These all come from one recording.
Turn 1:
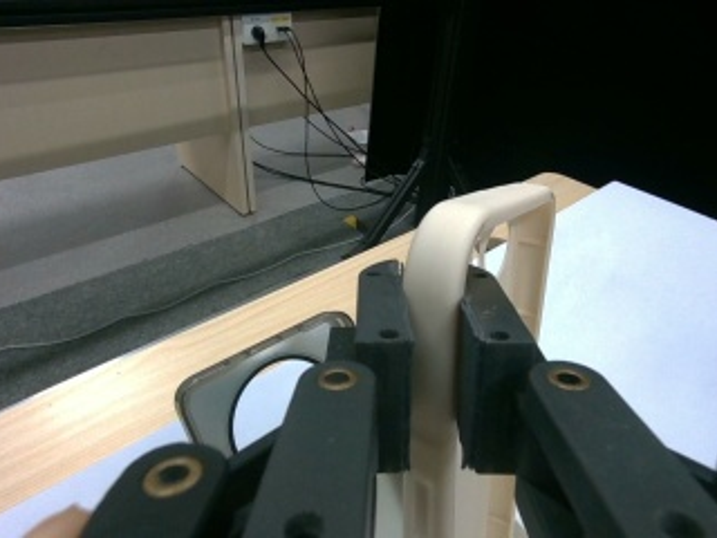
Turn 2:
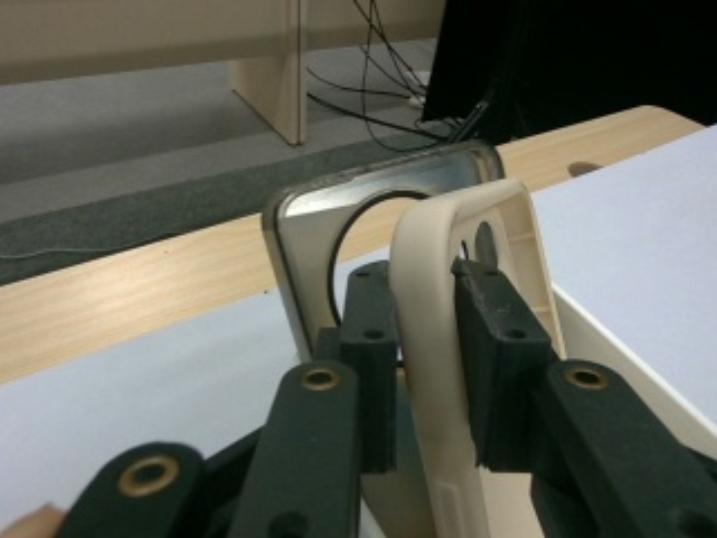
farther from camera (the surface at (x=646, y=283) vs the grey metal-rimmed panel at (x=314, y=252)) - the surface at (x=646, y=283)
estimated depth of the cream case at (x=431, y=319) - 9 centimeters
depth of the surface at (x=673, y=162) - 46 centimeters
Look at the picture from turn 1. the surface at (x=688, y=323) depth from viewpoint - 42 centimeters
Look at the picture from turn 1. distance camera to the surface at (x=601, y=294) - 45 centimeters
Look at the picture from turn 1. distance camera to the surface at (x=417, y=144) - 160 centimeters
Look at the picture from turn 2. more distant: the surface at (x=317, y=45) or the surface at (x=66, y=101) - the surface at (x=66, y=101)
